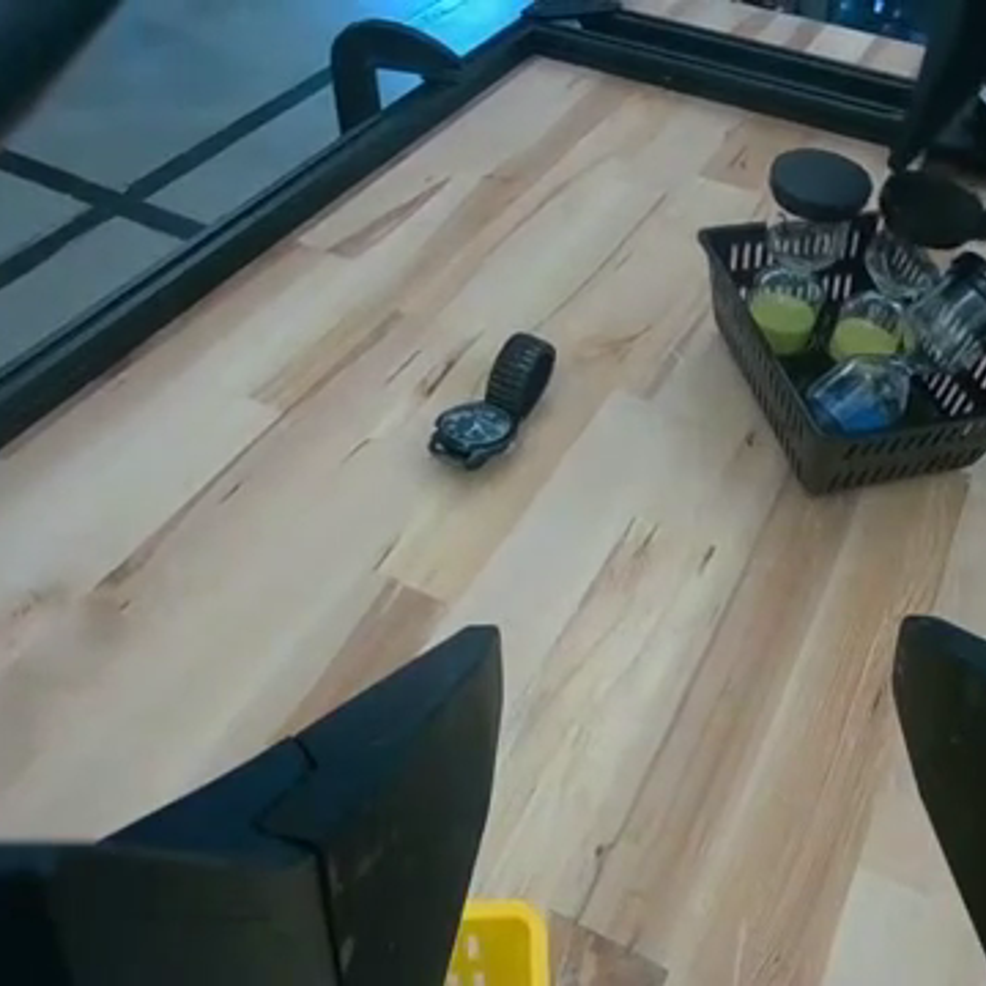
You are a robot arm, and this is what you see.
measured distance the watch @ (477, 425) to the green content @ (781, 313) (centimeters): 15.8
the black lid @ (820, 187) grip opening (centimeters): 4.5
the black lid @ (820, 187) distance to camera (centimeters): 39.0
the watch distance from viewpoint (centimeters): 40.0
